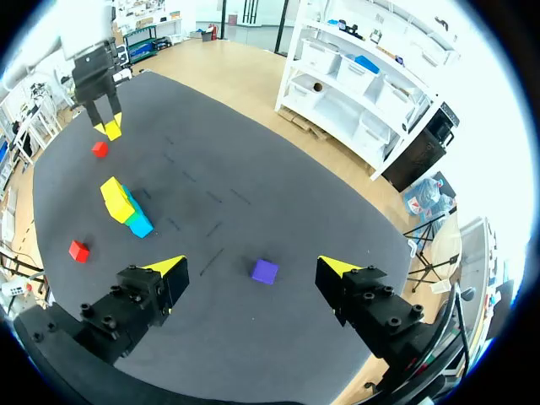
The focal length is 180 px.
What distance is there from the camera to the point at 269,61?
221.9cm

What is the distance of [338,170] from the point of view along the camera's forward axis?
134.2cm

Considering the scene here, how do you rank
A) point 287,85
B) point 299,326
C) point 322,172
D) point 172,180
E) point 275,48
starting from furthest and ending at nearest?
point 275,48
point 287,85
point 322,172
point 172,180
point 299,326

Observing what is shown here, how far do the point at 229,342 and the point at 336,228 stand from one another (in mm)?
275

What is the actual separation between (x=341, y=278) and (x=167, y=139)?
0.416 metres

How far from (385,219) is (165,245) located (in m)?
0.454

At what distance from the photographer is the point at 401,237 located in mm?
322

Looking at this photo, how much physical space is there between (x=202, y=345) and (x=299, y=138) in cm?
150.5

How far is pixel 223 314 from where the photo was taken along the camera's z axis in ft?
0.731

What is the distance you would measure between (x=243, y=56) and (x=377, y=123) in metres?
2.339

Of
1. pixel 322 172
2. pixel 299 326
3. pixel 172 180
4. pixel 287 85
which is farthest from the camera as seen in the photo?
pixel 287 85

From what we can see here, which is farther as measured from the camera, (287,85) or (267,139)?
(287,85)

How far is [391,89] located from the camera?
30.66 inches

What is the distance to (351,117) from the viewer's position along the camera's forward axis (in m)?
1.457

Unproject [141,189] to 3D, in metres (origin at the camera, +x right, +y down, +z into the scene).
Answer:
(-0.230, -0.015, 0.295)

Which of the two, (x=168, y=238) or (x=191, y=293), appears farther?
(x=168, y=238)

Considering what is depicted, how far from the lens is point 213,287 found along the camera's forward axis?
241mm

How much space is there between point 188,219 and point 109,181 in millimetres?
150

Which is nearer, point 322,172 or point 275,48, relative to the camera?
point 322,172

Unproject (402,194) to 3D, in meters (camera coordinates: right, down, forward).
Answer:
(1.397, -0.024, 1.334)

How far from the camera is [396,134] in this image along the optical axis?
1.161 meters

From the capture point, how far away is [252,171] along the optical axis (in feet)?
1.135

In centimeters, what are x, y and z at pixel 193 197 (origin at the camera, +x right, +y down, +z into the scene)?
(-11.6, 0.2, 30.4)
